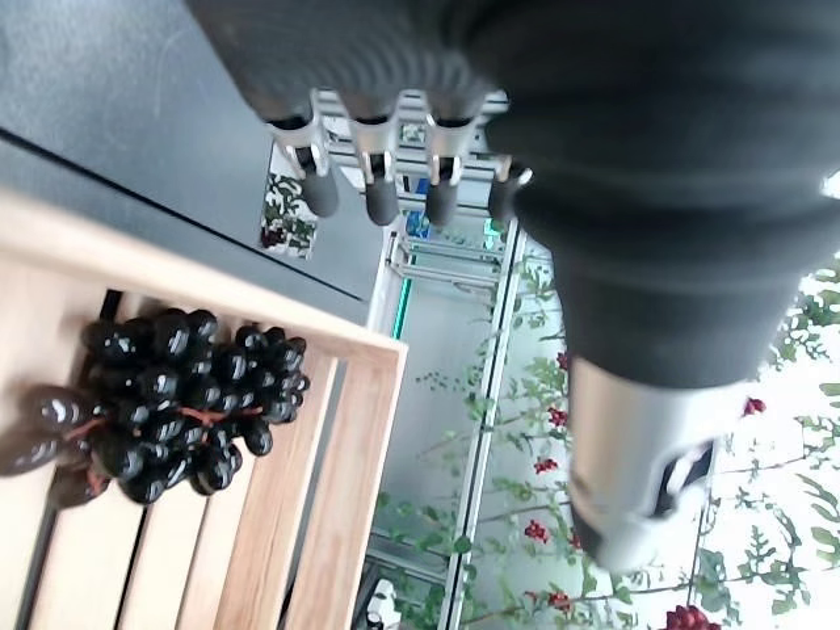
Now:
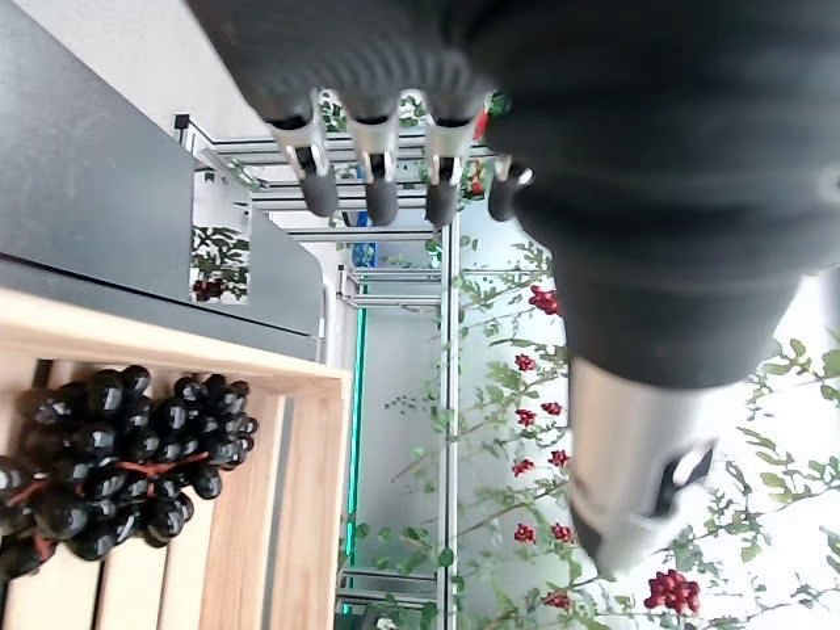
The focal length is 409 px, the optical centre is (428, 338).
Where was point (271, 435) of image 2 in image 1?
[320, 395]
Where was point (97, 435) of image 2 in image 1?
[162, 379]
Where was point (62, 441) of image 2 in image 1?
[125, 380]
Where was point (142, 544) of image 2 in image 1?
[189, 489]
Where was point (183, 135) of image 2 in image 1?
hidden
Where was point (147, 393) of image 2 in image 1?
[211, 338]
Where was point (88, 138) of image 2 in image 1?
[178, 53]
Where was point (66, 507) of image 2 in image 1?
[122, 446]
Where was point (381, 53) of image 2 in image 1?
on the gripper
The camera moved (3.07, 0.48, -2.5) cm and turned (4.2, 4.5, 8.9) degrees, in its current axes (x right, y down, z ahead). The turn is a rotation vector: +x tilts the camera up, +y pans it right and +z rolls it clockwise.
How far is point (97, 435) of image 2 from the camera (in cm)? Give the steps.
Same point in image 1: (162, 379)
Lens distortion: small
Without the rotation = (162, 379) rotated by (-4.2, -4.5, -8.9) degrees = (122, 459)
Shift in x = 122 - 97 = 25 px
Pixels from centre = 122 - 428 = -306 px
Depth = (focal length × move right - pixels from centre × move ahead) / shift = (409 × 3.07 - (-306) × (-2.5)) / 25 = (1255.63 - 765) / 25 = 490.63 / 25 = 19.6 cm
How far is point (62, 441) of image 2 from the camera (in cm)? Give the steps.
Same point in image 1: (125, 380)
Lens distortion: small
Without the rotation = (125, 380) rotated by (-4.2, -4.5, -8.9) degrees = (81, 467)
Shift in y = 467 - 441 = 26 px
Pixels from centre = 467 - 338 = 129 px
Depth = (focal length × move down - pixels from centre × move ahead) / shift = (409 × 0.48 - 129 × (-2.5)) / 26 = (196.32 - (-322.5)) / 26 = 518.82 / 26 = 20.0 cm
